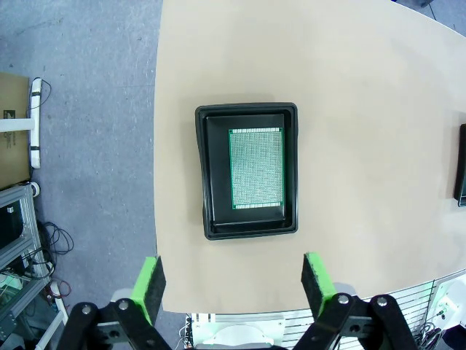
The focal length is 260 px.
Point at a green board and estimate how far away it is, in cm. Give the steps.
Location: (256, 149)
Opposite edges: (255, 129), (258, 207)
Size in pixels = sqrt((258 - 255)^2 + (207 - 129)^2) = 78 px
True size: about 11.9 cm
Depth = focal length * true size / size in pixels = 260 * 11.9 / 78 = 39.7 cm
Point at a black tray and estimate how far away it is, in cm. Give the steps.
Location: (226, 222)
Opposite edges: (245, 104), (253, 236)
Size in pixels = sqrt((253 - 245)^2 + (236 - 104)^2) = 132 px
True size: about 18.9 cm
Depth = focal length * true size / size in pixels = 260 * 18.9 / 132 = 37.2 cm
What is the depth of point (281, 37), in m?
0.35
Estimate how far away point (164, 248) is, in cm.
40.3
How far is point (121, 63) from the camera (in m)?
1.13
